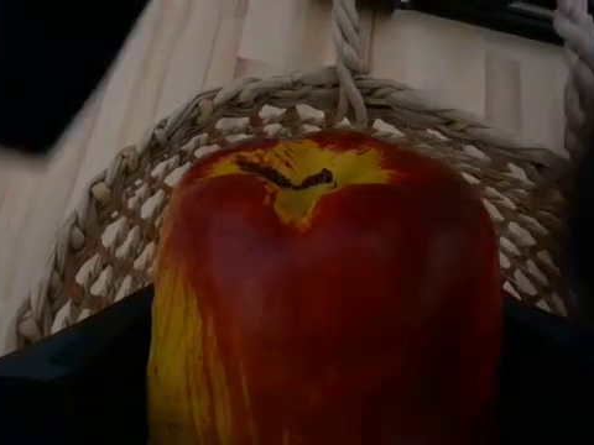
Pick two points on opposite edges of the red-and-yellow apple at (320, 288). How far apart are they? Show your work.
Physical size ≈ 6.5 cm
Edge pixels: (155, 288), (500, 288)
Size in pixels = 500 − 155 = 345 px
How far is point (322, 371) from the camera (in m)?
0.06
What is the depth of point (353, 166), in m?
0.08
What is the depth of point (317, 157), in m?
0.08
